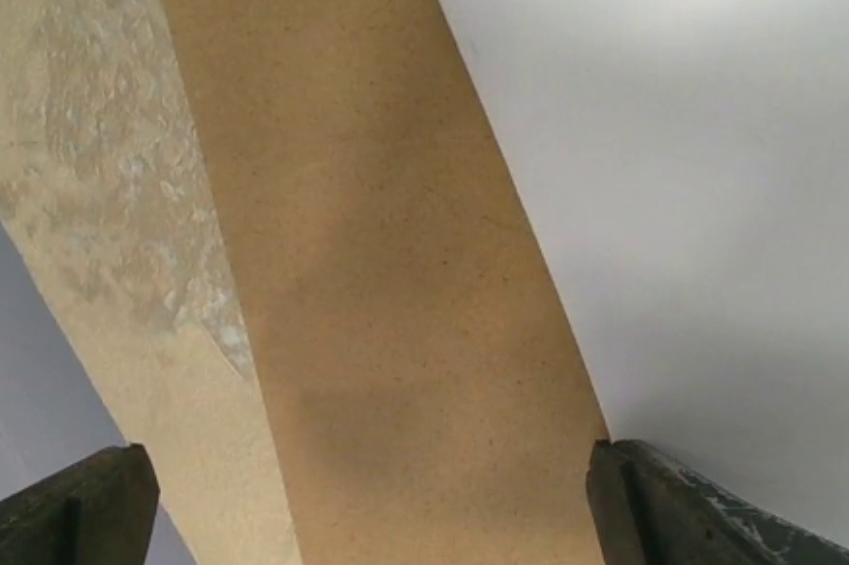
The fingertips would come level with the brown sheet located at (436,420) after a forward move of 1.8 cm.
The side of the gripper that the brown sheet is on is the right.
